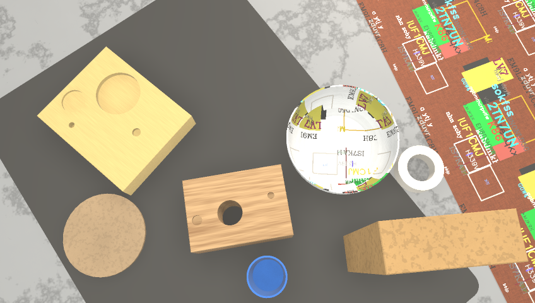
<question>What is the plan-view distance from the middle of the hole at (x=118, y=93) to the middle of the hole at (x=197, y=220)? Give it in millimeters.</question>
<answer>184</answer>
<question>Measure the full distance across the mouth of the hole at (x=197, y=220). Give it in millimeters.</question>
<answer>11</answer>
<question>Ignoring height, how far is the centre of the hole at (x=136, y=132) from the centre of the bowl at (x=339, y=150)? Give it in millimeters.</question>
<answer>237</answer>
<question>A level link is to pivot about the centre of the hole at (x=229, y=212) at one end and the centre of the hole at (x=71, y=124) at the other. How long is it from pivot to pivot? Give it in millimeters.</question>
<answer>217</answer>
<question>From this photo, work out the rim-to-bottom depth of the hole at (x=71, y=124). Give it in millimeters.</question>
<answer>8</answer>
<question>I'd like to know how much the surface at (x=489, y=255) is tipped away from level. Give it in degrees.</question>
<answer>0</answer>
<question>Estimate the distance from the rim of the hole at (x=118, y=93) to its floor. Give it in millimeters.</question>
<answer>6</answer>
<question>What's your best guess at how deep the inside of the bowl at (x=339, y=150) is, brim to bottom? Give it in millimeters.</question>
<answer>41</answer>
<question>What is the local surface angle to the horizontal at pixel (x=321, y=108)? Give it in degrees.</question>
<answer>47</answer>
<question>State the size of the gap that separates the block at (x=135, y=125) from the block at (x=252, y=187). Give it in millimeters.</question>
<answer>49</answer>
